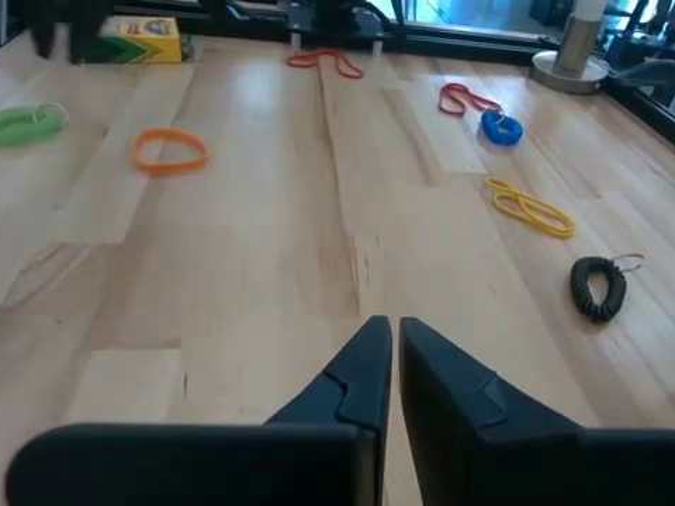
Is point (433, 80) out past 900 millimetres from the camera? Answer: No.
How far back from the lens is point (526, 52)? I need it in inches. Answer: 24.9 inches from the camera.
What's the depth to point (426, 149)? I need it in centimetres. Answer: I'd say 41.2 centimetres.
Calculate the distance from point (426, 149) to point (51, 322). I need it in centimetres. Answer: Around 31.6 centimetres.
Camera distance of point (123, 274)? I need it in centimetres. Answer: Approximately 26.0 centimetres.
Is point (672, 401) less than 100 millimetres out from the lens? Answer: No.
